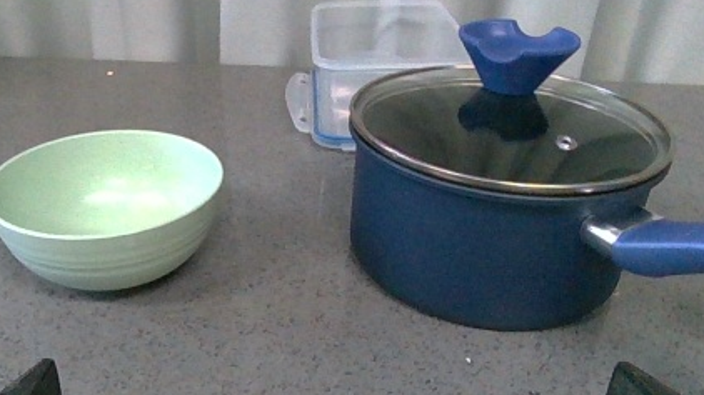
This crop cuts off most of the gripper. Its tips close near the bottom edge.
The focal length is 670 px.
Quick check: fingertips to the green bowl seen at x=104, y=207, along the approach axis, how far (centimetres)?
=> about 30.9 cm
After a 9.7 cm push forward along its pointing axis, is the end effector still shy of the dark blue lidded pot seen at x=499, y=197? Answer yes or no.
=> yes
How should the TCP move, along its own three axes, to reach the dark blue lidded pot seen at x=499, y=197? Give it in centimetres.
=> 9.8 cm right, then 6.9 cm down, then 19.3 cm forward
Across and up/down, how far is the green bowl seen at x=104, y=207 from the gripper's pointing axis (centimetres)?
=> 11.5 cm left, then 13.6 cm down
